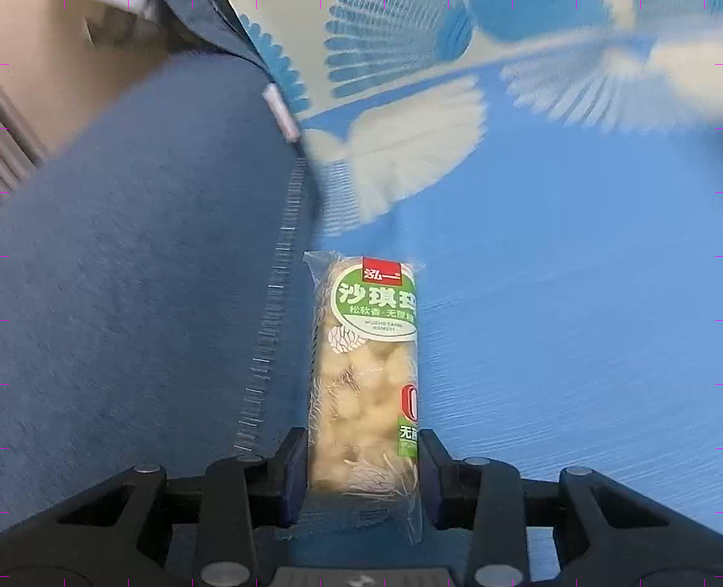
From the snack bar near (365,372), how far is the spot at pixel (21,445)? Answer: 113 millimeters.
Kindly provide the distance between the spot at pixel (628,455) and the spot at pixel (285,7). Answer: 425 millimeters.
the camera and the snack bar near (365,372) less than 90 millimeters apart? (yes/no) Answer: No.
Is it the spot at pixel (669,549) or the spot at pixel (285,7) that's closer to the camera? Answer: The spot at pixel (669,549).
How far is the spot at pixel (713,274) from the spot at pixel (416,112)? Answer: 301 millimeters.
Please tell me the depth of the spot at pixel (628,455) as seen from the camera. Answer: 154 millimeters.
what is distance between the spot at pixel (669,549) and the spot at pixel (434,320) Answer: 196 millimeters.
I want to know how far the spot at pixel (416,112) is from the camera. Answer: 411 millimeters.
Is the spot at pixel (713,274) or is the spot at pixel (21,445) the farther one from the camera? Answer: The spot at pixel (713,274).
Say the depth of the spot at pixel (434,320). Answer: 249 millimeters.
